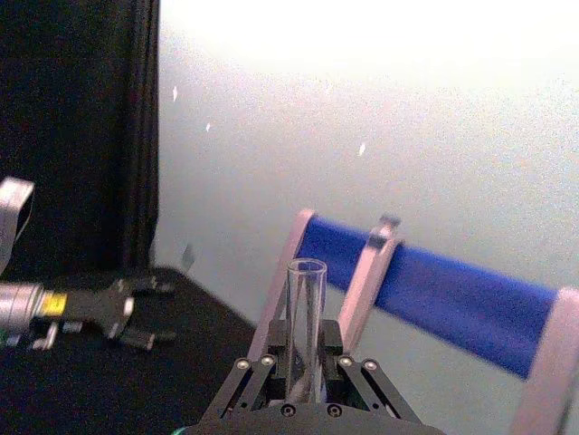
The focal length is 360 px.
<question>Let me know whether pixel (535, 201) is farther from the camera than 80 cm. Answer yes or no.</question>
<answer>no</answer>
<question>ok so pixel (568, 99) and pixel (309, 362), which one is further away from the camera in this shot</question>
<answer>pixel (568, 99)</answer>
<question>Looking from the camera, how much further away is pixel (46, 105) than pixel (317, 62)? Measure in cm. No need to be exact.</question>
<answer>approx. 29 cm</answer>
